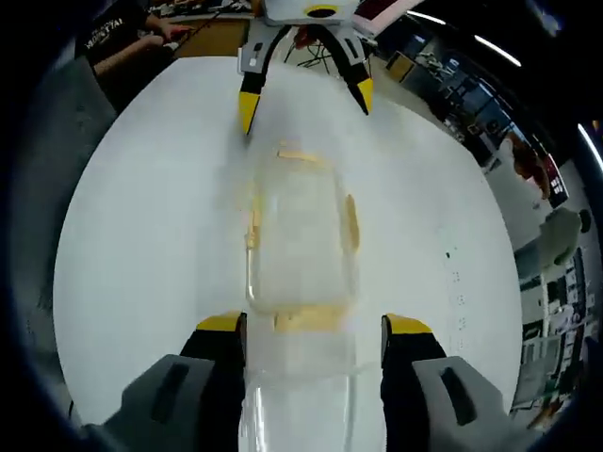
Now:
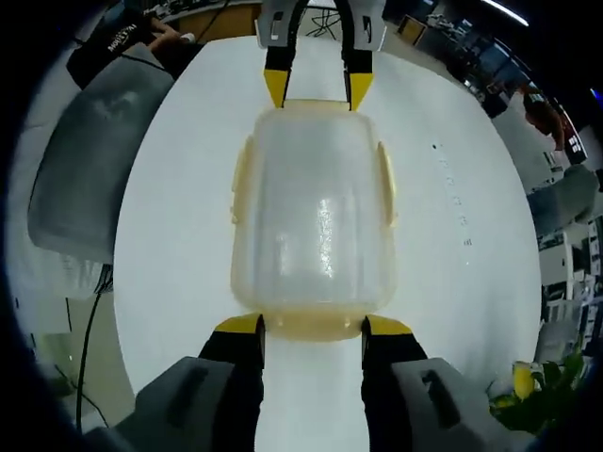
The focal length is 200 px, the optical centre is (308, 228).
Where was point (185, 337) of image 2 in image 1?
out of view
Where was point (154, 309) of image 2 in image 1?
out of view
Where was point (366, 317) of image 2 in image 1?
on the gripper
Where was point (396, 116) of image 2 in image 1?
[409, 212]
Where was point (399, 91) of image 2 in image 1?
[410, 164]
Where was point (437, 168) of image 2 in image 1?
[448, 288]
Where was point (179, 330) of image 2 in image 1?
out of view
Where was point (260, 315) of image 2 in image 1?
on the gripper
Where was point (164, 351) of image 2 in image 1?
out of view
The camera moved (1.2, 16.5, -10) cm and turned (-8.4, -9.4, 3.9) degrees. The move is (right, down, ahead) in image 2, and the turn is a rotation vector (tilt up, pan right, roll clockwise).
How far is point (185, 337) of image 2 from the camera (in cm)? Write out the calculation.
In image 1: out of view, so can't triangulate
Depth ≈ 18.6 cm
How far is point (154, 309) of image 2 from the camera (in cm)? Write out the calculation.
In image 1: out of view, so can't triangulate
Depth ≈ 18.7 cm
